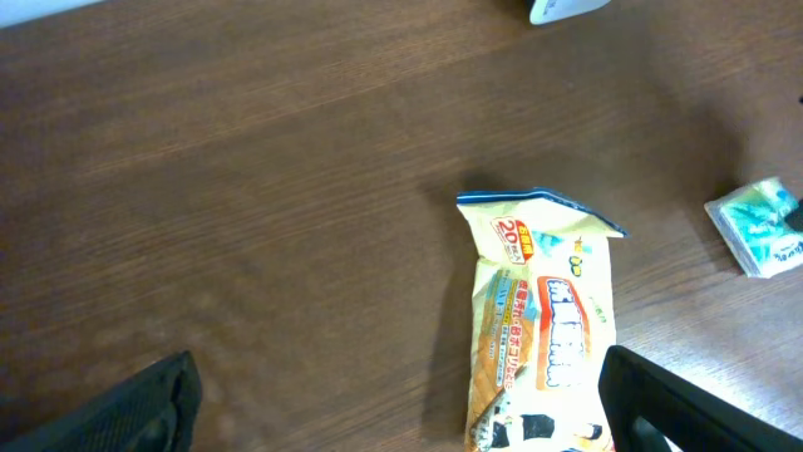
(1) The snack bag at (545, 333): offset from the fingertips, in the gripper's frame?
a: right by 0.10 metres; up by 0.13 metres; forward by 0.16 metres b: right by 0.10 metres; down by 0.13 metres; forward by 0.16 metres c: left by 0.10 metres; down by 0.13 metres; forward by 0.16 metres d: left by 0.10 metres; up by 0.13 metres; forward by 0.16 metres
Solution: b
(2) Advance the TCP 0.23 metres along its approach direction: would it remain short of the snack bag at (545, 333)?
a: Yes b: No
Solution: b
